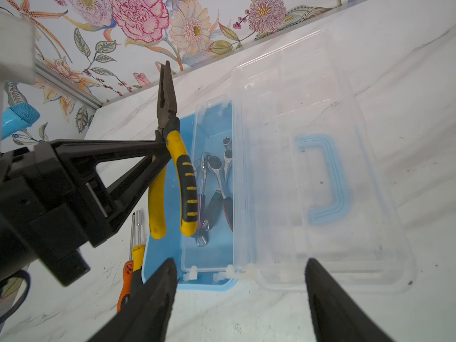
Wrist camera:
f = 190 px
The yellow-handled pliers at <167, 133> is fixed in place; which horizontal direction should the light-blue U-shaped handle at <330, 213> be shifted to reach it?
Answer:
Left
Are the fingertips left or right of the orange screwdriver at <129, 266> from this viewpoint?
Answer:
Right
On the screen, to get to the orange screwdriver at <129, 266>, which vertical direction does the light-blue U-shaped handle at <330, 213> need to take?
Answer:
Down
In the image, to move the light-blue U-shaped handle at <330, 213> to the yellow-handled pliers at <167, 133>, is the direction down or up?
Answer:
Up
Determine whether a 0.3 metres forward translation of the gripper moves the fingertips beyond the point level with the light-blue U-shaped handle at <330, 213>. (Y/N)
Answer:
Y
